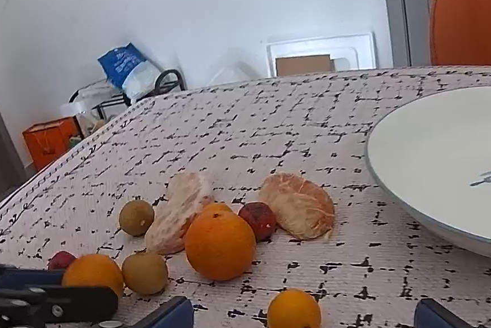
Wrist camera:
**Question:** If the picture were mirrored top-to-bottom, would the big orange at (x=220, y=243) then sit nearer the bottom edge than the small orange at (x=294, y=314)?
[A] no
[B] yes
**Answer:** B

**Question:** If a laser pointer held at the big orange at (x=220, y=243) put its dot on the small orange at (x=294, y=314), in which direction across the image was it shining, right or left?
[A] right
[B] left
**Answer:** A

**Question:** To move the view from the small orange at (x=294, y=314) over to the big orange at (x=220, y=243), should the camera pan left or right?
[A] left
[B] right
**Answer:** A

